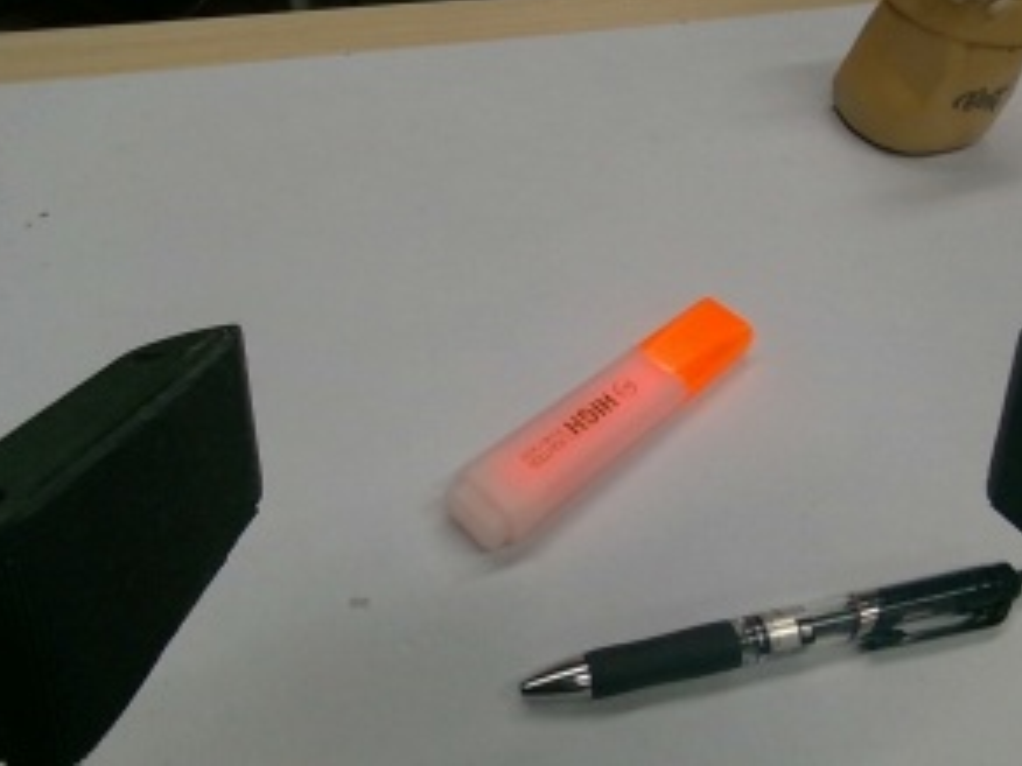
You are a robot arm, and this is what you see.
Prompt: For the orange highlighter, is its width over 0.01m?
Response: Yes

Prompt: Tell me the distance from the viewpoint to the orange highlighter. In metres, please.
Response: 0.221

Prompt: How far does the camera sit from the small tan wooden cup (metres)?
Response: 0.341

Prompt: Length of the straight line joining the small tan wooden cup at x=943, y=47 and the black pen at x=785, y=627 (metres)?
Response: 0.278

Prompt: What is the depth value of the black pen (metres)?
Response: 0.193

